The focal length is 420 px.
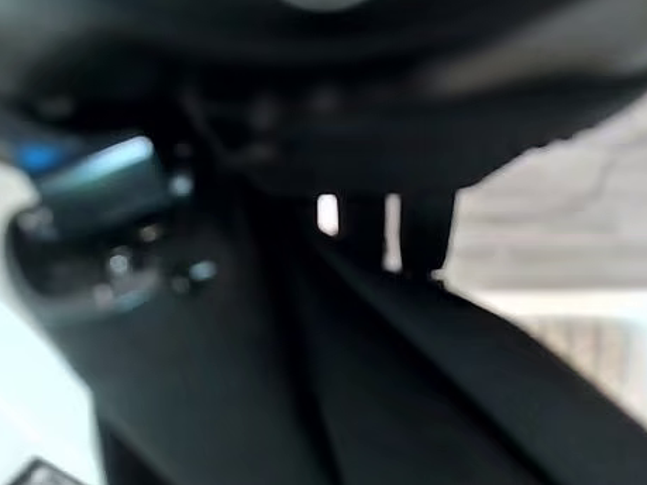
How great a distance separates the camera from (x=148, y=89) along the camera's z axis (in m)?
0.058

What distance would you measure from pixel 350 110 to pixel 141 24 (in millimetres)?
25

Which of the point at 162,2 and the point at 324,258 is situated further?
the point at 324,258

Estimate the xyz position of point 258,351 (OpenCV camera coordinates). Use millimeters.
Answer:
(-10, 17, 64)

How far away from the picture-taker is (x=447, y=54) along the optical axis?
0.053 metres

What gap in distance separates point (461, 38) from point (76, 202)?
0.052 meters

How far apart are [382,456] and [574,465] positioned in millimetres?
26

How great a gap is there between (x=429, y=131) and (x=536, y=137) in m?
0.017

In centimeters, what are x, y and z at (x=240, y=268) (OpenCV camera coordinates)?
(-1.2, 0.4, 6.3)

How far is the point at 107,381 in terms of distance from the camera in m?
0.064

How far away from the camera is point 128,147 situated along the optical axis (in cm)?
5.8

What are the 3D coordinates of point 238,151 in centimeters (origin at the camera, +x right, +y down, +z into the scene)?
(-1.2, -1.3, 6.3)

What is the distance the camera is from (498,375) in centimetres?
6.1

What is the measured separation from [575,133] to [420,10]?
3.3 cm

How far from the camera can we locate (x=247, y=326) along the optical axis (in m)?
0.063

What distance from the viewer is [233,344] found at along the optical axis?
0.206 feet

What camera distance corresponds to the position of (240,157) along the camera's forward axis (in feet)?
0.209

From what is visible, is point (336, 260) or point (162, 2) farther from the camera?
point (336, 260)

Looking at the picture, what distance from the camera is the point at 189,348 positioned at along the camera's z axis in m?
0.062

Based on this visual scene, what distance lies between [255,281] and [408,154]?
0.030 metres
